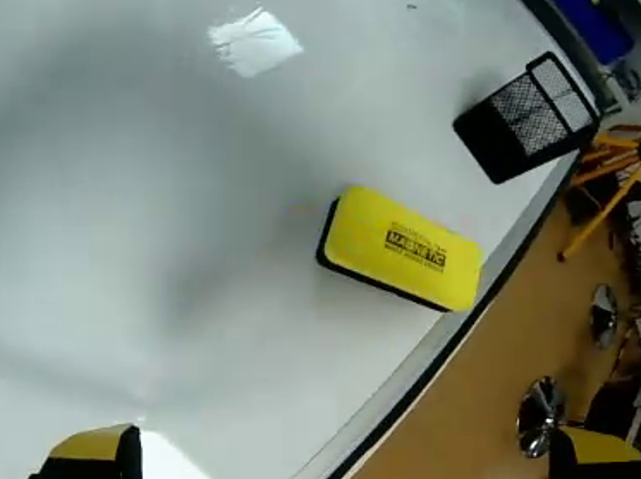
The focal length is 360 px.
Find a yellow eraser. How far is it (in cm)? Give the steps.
Pixel: (377, 242)
Opposite edges: (388, 291), (417, 215)
Size in the image = √((417 − 388)² + (291 − 215)²) = 81 px
Actual size ≈ 5.2 cm
Distance from the camera = focal length × actual size / size in the image = 360 × 5.2 / 81 = 23.1 cm
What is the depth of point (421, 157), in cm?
27.3
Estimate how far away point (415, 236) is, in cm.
22.5
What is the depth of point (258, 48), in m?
0.23
